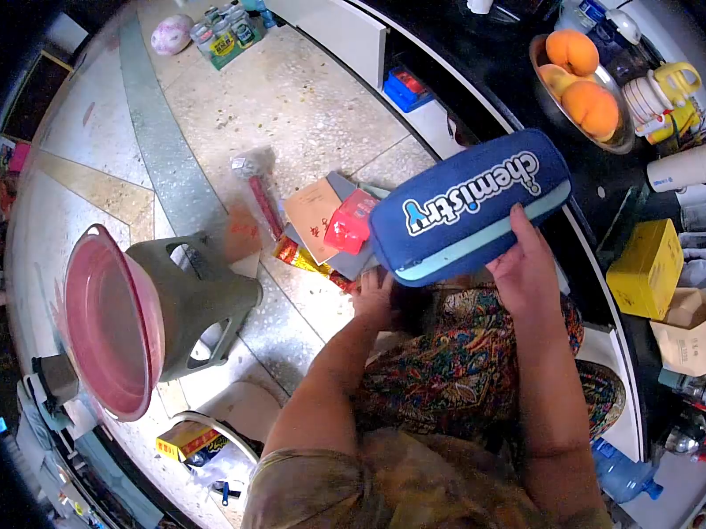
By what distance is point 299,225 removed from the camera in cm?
64.5

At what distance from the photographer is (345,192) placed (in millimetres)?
649

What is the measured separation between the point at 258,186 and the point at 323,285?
1.049 ft

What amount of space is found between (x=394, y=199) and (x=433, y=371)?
0.209 m

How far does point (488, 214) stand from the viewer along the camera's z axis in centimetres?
23.5

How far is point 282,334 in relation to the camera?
0.716m

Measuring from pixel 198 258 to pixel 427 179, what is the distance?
71.7cm

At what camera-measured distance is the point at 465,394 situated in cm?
26.4

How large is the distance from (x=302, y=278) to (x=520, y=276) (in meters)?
0.567

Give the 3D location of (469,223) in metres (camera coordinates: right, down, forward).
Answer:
(0.110, -0.040, 0.240)

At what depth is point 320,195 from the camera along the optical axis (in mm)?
649

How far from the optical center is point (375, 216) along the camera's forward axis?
10.62 inches

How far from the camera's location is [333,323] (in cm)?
70.8

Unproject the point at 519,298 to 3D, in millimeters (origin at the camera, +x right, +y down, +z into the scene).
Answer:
(163, 32, 230)

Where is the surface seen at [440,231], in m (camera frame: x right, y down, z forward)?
(0.082, -0.032, 0.248)

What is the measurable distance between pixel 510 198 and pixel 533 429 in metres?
0.259

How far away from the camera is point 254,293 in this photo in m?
0.711

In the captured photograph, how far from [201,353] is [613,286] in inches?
40.22
